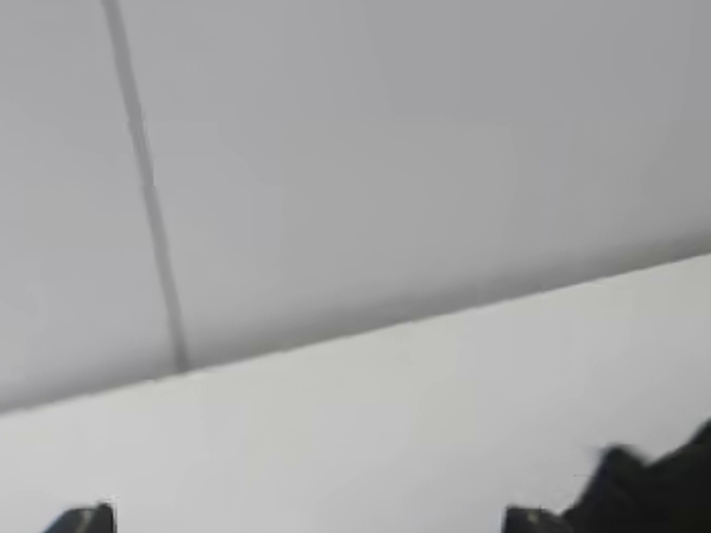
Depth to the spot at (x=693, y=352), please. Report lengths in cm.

The depth is 48.2 cm.

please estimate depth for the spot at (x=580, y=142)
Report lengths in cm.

Approximately 47.5 cm.

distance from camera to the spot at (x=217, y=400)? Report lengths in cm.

45.3 cm or so.

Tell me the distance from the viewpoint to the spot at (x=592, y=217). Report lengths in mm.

Roughly 506 mm.

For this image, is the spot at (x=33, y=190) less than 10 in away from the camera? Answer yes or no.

No

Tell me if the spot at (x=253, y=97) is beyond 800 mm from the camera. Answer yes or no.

No

